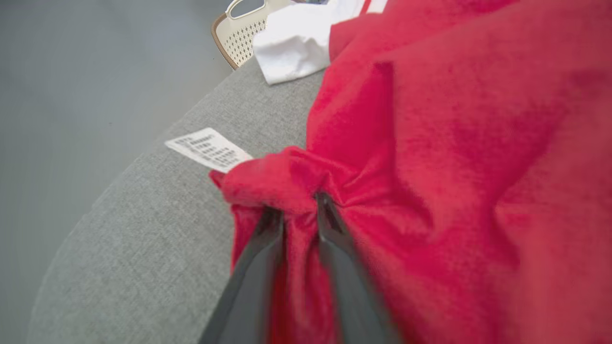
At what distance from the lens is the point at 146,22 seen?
79.1cm

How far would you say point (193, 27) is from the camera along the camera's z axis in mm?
750

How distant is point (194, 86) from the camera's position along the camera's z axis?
61.9 centimetres

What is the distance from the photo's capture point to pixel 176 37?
2.400ft

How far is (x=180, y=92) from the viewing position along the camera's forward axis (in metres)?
0.620

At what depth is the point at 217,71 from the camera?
0.645 metres
